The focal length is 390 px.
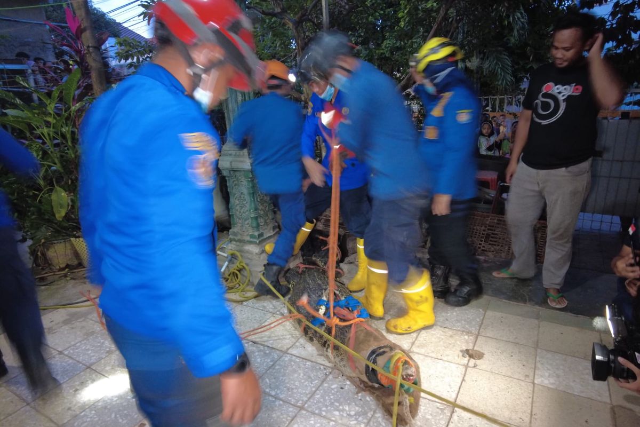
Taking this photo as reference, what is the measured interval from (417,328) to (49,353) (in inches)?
111

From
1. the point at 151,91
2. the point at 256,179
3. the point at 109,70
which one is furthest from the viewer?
the point at 109,70

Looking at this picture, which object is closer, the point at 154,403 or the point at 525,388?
the point at 154,403

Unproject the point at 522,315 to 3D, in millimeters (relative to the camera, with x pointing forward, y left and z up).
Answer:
(3164, -1651, -829)

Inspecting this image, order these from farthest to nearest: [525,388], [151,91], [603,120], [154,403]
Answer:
[603,120]
[525,388]
[154,403]
[151,91]

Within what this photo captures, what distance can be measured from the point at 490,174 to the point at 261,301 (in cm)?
375

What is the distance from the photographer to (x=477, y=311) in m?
3.25

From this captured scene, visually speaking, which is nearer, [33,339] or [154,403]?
[154,403]

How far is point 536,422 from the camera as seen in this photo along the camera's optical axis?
2.13 meters

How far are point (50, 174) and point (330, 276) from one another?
398cm

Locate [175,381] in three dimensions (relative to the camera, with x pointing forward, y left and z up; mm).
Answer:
(1170, 437, -506)

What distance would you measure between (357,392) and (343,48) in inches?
83.2

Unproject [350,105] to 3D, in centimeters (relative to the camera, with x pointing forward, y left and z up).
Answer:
(228, -18, 64)

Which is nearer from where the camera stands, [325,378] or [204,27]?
[204,27]

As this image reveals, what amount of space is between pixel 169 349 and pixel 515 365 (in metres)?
2.34

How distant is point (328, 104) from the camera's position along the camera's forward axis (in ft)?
9.98

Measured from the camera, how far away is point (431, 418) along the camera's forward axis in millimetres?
2172

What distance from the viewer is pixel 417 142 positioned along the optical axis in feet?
9.23

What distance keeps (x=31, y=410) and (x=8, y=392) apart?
330 mm

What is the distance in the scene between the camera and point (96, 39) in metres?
5.21

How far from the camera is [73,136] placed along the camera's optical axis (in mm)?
4969

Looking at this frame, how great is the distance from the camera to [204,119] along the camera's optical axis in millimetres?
1034

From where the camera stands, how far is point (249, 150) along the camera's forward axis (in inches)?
140
